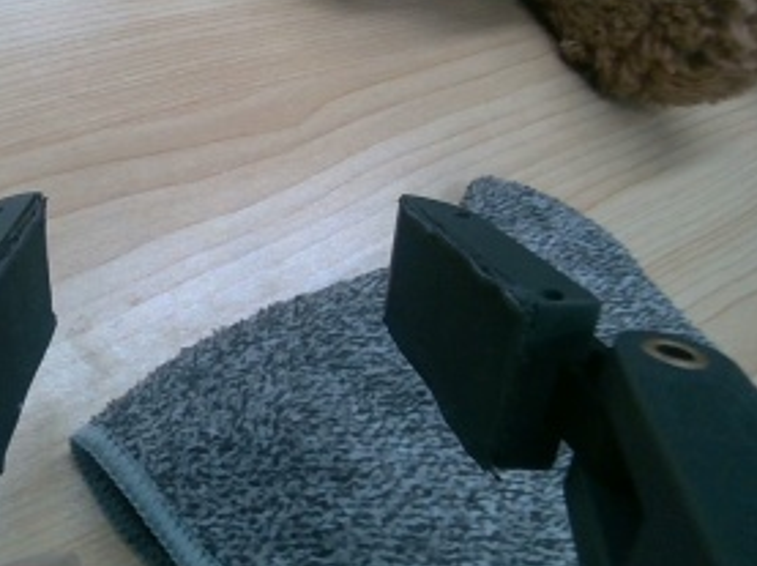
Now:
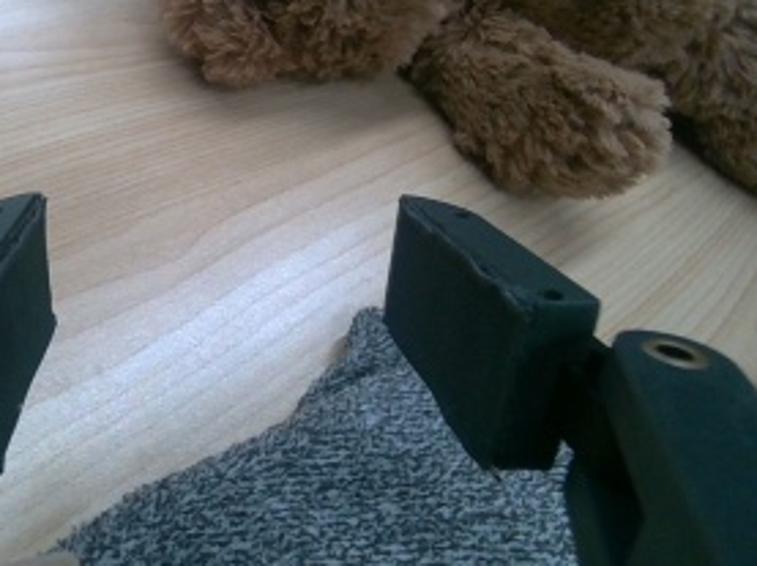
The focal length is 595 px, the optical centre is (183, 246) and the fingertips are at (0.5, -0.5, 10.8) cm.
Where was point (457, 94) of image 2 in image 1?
[569, 1]
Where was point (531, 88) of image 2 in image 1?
out of view
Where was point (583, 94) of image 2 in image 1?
out of view
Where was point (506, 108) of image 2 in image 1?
[625, 9]
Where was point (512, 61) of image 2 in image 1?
out of view
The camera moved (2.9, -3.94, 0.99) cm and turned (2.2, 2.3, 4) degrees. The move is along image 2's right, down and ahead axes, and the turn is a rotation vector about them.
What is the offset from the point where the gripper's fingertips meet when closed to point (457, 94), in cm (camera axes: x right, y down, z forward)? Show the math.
Match in image 1: (569, 1)
Lens distortion: small
Without the rotation = (569, 1) rotated by (-2.2, -2.3, -4) degrees = (514, 8)
Disparity in y = 8 − 94 = -86 px
Pixels from centre = 8 − 246 = -238 px
Depth = (focal length × move down − pixels from centre × move ahead) ÷ disparity = (595 × (-3.94) − (-238) × 0.99) ÷ (-86) = (-2344.3 − (-235.62)) ÷ (-86) = -2108.68 ÷ (-86) = 24.5 cm
Right of the camera = (x − centre x) × depth ÷ focal length = (457 − 183) × 24.5 ÷ 595 = 11.3 cm
Down from the camera = (y − centre y) × depth ÷ focal length = (94 − 246) × 24.5 ÷ 595 = -6.3 cm
Offset = (right, down, depth) − fingertips = (11.3, -6.3, 24.5) − (0.5, -0.5, 10.8) = (10.8, -5.8, 13.7) cm
Would closing now pinch that exact spot? no
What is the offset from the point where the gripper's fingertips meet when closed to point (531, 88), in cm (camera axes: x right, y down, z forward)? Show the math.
Match in image 1: out of view, so can't triangulate
Estimated depth ≈ 21.0 cm
Right of the camera = (x − centre x) × depth ÷ focal length = (531 − 183) × 21.0 ÷ 595 = 12.3 cm
Down from the camera = (y − centre y) × depth ÷ focal length = (88 − 246) × 21.0 ÷ 595 = -5.6 cm
Offset = (right, down, depth) − fingertips = (12.3, -5.6, 21.0) − (0.5, -0.5, 10.8) = (11.8, -5.1, 10.2) cm
Would closing now pinch that exact spot? no
